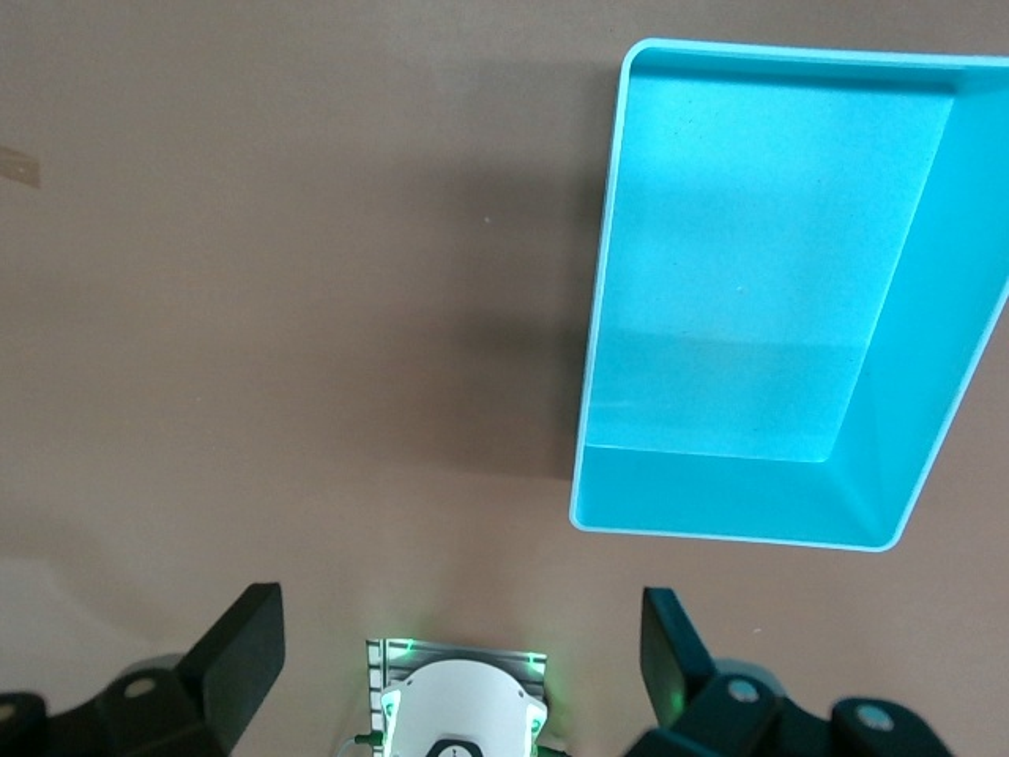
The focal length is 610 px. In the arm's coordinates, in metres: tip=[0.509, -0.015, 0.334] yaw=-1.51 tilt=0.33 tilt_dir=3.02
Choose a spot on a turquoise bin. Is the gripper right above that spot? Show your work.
Turquoise bin: pixel (804, 272)
Going straight down, the gripper lands at: (515, 272)
Offset right in the picture ≈ 0.218 m
Offset up in the picture ≈ 0.002 m
Picture right, in the arm's axes = (cos(yaw), sin(yaw)) = (cos(-1.51), sin(-1.51)) = (0.061, -0.998)
Picture up, in the arm's axes = (-sin(yaw), cos(yaw)) = (0.998, 0.061)
Move = offset right × picture right + offset up × picture up = 0.218 × (0.061, -0.998) + 0.002 × (0.998, 0.061) = (0.015, -0.217) m
Goal = tip + move = (0.509, -0.015) + (0.015, -0.217) = (0.524, -0.232) m
Distance to move = √(0.015² + (-0.217)²) = 0.218 m
Lined up (within 0.02 m)? 0.218 ≥ 0.02, so no
